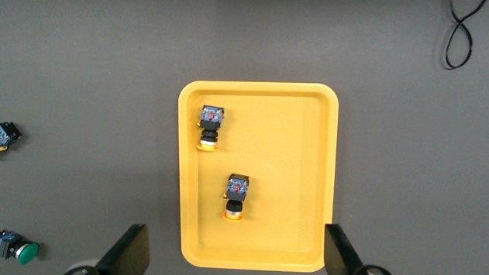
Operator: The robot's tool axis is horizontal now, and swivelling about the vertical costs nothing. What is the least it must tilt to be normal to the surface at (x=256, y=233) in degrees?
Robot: 90
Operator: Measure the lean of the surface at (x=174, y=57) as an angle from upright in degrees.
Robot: 90
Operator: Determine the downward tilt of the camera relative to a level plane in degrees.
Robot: 79
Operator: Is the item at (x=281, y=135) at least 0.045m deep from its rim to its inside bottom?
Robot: no
